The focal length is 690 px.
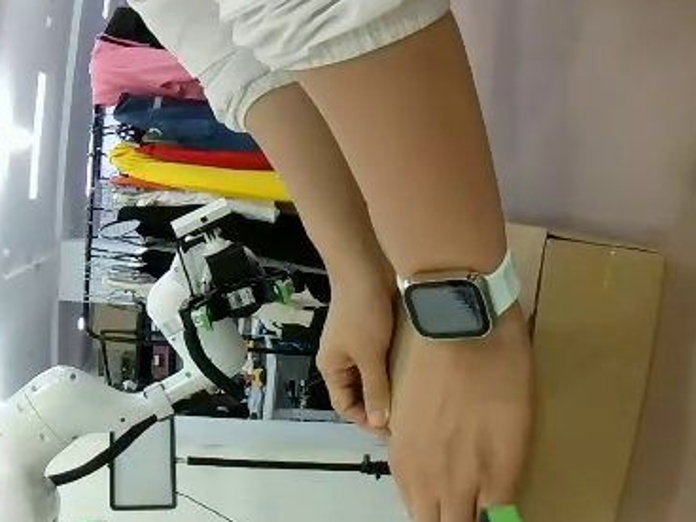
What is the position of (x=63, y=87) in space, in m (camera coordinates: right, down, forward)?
(-2.577, -1.649, 5.807)

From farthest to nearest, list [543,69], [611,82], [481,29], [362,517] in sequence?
[362,517], [481,29], [543,69], [611,82]

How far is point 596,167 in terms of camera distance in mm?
465

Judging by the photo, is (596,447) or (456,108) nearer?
(456,108)

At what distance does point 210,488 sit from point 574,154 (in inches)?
57.78

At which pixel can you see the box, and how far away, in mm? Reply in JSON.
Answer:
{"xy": [596, 377], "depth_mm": 383}

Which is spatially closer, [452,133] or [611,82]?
[452,133]

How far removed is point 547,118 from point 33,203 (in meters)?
5.46

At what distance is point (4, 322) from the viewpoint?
4.59 m

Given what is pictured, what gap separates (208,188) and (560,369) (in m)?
1.61

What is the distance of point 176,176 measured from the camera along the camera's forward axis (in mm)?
1883

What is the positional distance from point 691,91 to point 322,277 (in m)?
1.77

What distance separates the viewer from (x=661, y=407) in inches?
14.66

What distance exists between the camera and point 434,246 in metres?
0.34

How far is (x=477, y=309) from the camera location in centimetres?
33.8

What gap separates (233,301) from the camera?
2.704 ft

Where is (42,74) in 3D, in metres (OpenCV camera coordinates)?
(-2.455, -1.581, 5.090)

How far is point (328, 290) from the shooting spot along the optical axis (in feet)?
6.94
